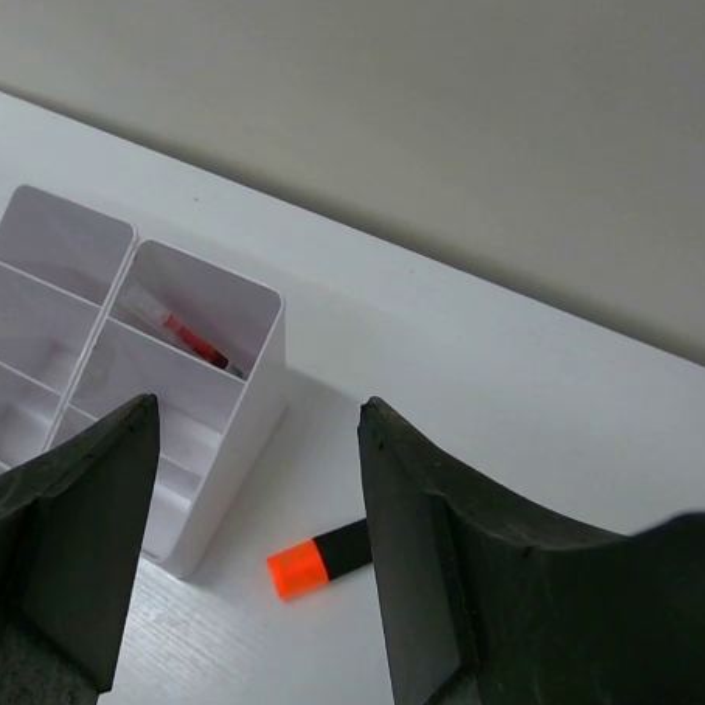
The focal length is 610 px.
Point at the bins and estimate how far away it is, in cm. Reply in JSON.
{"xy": [246, 429], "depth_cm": 35.6}
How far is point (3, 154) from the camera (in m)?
0.587
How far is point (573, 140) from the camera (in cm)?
35.5
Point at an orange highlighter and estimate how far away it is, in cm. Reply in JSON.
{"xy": [323, 556], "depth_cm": 37.1}
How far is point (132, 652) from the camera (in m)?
0.362
